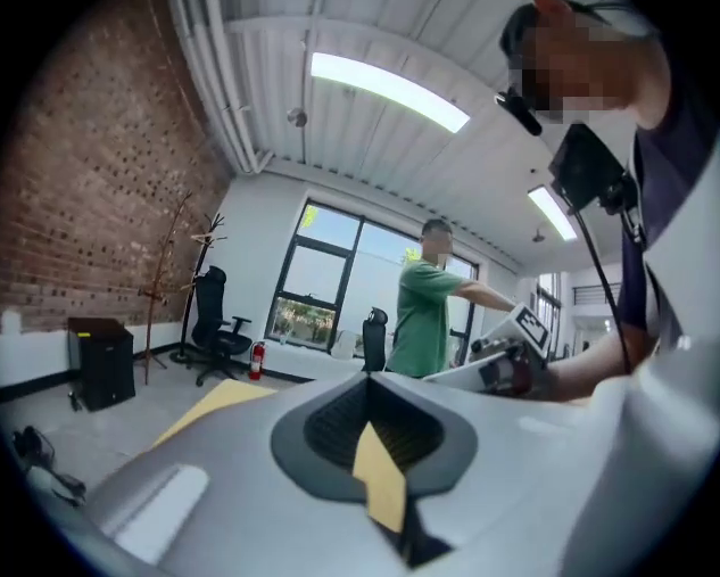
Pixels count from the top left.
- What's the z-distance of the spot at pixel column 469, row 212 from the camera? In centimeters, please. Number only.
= 222.1
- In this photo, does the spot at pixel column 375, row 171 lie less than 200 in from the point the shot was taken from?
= yes
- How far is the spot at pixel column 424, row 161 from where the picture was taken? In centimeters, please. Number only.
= 165.6
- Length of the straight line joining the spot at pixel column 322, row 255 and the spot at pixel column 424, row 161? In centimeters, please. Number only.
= 183.6
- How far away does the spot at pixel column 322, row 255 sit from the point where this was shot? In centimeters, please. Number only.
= 245.9
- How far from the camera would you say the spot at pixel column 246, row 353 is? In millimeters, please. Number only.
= 1830
